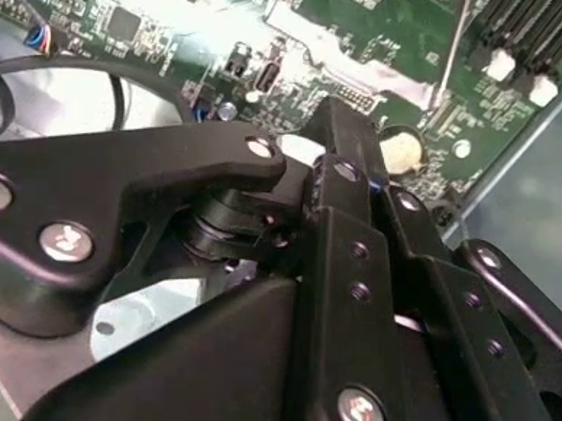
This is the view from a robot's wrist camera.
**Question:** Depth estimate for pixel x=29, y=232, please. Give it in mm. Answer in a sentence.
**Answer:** The estimated depth of pixel x=29, y=232 from the camera is 69 millimetres.

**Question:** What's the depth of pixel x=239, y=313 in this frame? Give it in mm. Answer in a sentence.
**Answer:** The depth of pixel x=239, y=313 is 78 millimetres.

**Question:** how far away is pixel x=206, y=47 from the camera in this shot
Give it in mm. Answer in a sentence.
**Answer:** The depth of pixel x=206, y=47 is 225 millimetres.

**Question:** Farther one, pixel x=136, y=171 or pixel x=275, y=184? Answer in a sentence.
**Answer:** Between pixel x=136, y=171 and pixel x=275, y=184, the more distant from the lens is pixel x=275, y=184.

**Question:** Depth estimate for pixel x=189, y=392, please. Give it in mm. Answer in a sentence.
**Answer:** The camera is separated from pixel x=189, y=392 by 65 millimetres.

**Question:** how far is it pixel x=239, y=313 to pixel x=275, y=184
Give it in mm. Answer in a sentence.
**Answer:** The real-world distance between pixel x=239, y=313 and pixel x=275, y=184 is approximately 43 millimetres.

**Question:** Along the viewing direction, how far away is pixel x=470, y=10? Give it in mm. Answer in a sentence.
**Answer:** From the lens, pixel x=470, y=10 is about 210 millimetres away.

